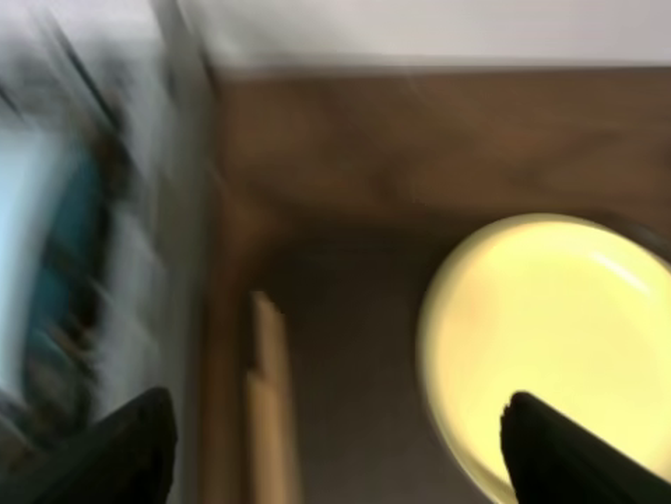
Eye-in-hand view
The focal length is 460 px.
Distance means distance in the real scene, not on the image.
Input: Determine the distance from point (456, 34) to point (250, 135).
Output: 16.5 centimeters
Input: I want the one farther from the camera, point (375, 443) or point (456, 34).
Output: Point (456, 34)
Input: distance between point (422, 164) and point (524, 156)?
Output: 7.8 centimeters
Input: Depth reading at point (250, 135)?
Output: 33.3 centimeters
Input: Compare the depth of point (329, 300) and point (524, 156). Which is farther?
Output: Point (524, 156)
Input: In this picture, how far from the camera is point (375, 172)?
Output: 32.6 centimeters
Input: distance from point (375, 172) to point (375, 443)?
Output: 17.9 centimeters
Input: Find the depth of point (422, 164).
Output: 33.0 centimeters
